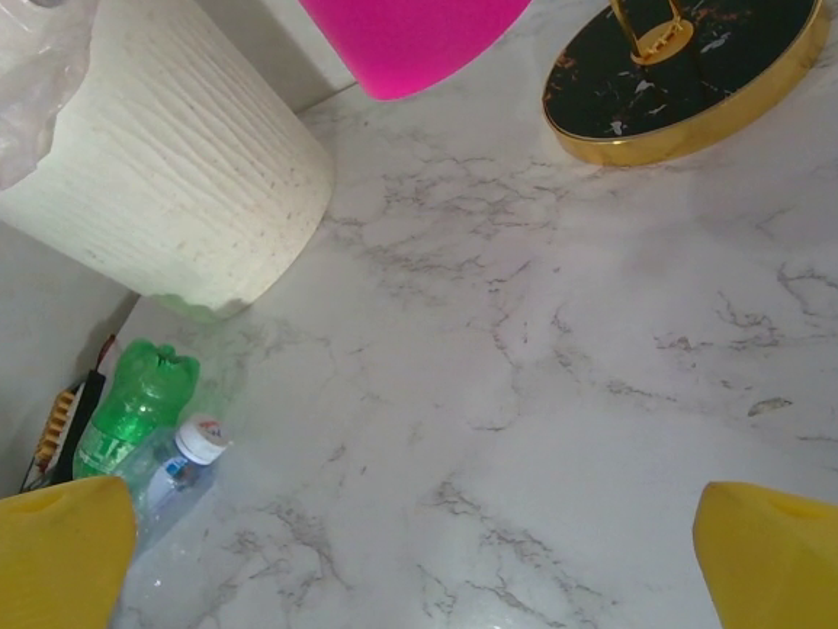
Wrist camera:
fingertips to the green bottle under 23 cm? Reply YES or NO.
NO

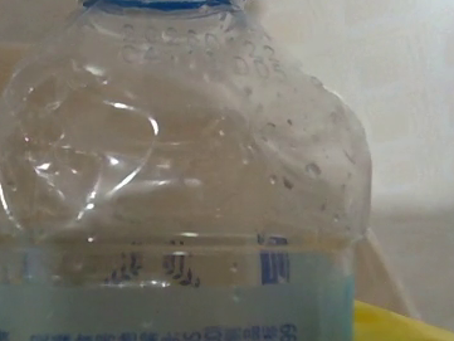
fingertips to the blue-capped bottle under 2 cm? Reply YES or NO.
NO

